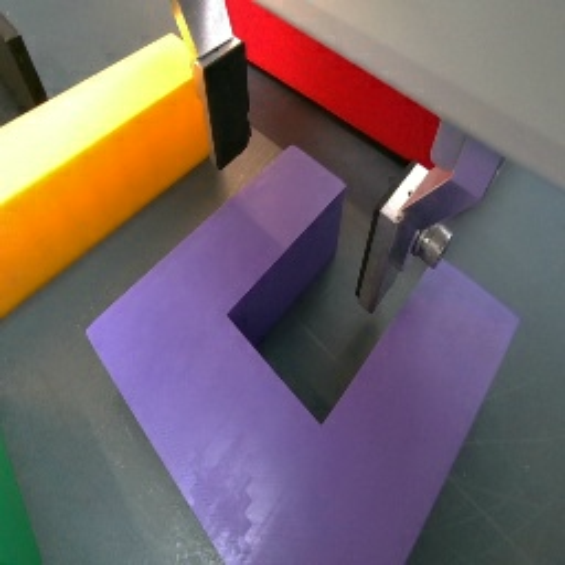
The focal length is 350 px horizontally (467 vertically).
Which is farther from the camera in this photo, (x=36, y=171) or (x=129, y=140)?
(x=129, y=140)

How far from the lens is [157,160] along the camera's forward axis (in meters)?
0.172

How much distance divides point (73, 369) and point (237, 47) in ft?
0.373

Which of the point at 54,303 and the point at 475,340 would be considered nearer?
the point at 475,340

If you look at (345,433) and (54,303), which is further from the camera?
(54,303)

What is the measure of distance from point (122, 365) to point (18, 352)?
0.228 feet

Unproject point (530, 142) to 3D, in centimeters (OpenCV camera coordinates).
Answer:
(4.2, -1.7, 5.6)

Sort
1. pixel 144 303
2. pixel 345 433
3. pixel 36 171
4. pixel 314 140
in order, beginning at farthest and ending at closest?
1. pixel 314 140
2. pixel 36 171
3. pixel 144 303
4. pixel 345 433

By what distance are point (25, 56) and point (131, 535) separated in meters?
0.175

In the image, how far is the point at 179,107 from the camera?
16.8 centimetres

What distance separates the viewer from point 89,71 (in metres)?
0.242

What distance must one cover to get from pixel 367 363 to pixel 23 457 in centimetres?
12.2

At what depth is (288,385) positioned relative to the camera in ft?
0.436

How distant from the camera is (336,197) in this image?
0.138 metres

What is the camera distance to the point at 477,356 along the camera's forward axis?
0.366 feet

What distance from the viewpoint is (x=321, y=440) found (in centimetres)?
9.3

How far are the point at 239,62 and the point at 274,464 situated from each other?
0.354ft

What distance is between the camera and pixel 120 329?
0.361 ft

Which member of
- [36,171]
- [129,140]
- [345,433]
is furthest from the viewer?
[129,140]

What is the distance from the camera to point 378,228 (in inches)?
4.47

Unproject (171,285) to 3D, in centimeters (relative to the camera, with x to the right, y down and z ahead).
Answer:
(-3.6, 0.1, 11.8)

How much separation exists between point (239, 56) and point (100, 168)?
7.3 centimetres

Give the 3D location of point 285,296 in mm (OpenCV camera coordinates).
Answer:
(4, 5, 141)
